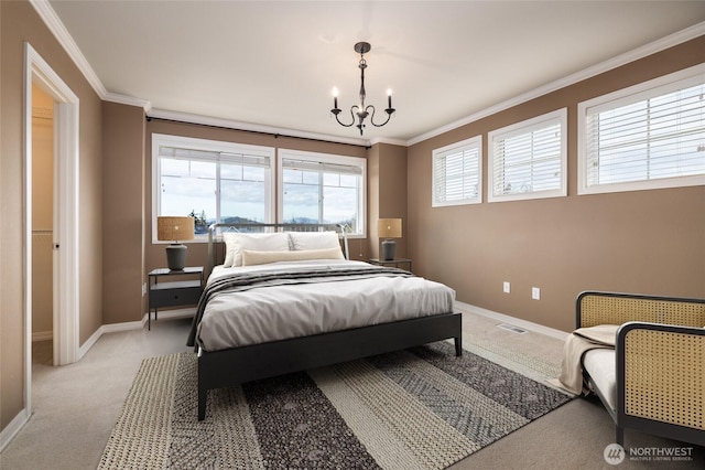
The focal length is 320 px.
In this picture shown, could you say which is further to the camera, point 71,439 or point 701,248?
point 701,248

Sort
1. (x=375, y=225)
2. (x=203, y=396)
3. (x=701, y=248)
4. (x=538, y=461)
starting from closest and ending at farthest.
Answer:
1. (x=538, y=461)
2. (x=203, y=396)
3. (x=701, y=248)
4. (x=375, y=225)

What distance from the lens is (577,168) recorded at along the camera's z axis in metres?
3.09

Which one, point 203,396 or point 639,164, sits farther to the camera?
point 639,164

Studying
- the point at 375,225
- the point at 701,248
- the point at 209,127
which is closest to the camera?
the point at 701,248

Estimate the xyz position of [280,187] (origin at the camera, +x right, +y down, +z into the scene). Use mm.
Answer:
(-1037, -689, 4617)

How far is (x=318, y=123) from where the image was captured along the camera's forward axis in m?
4.35

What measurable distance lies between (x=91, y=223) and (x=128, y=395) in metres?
1.87

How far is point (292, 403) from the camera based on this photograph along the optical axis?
2021 millimetres

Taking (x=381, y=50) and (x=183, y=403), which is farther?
(x=381, y=50)

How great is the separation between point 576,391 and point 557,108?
2.64m

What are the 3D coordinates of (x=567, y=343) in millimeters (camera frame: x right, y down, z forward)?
(1438, 725, 2145)

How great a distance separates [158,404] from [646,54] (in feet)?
14.6

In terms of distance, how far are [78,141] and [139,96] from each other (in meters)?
1.05

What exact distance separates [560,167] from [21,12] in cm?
429

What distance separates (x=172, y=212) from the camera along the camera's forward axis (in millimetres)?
4105

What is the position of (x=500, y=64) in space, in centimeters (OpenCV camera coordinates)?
(132, -152, 287)

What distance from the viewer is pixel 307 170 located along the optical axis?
16.0ft

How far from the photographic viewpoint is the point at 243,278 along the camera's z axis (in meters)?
2.53

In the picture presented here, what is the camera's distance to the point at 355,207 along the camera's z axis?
17.5ft

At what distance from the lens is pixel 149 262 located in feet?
12.9

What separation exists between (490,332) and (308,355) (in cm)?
215

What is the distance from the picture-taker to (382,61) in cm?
277
